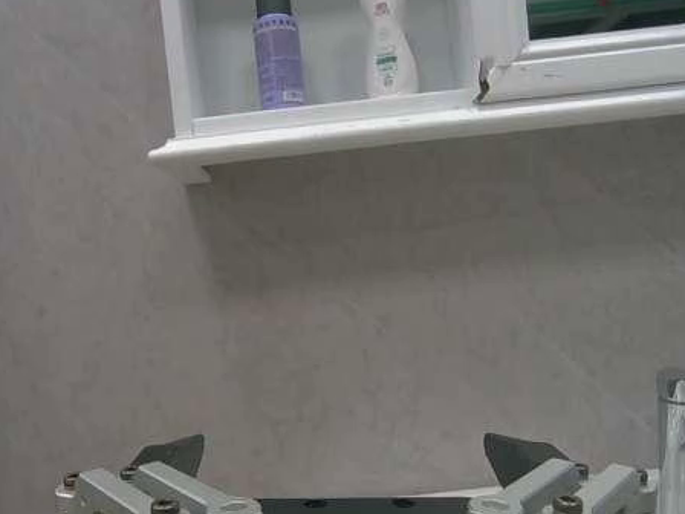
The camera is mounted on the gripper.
From the viewpoint of this photo, the surface at (467, 344) is 26.0 inches away.
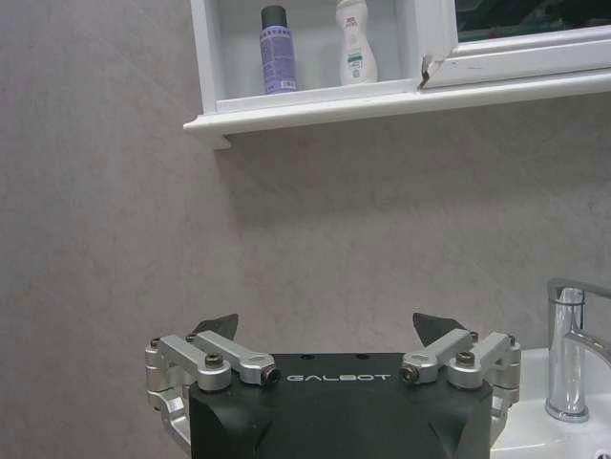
From the viewpoint of this photo, the surface at (234, 279) is 23.8 inches away.
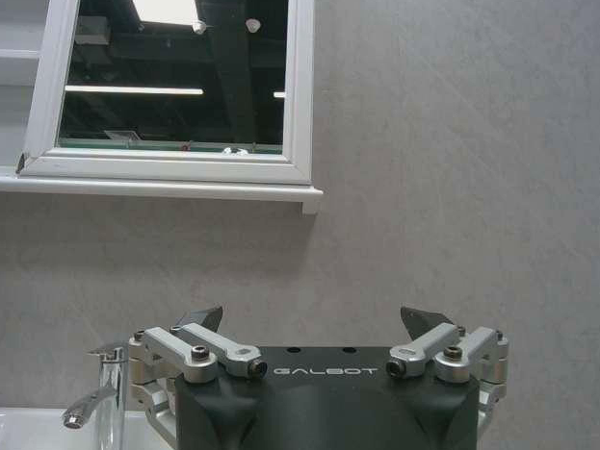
From the viewpoint of this photo, the surface at (294, 304) is 27.1 inches away.
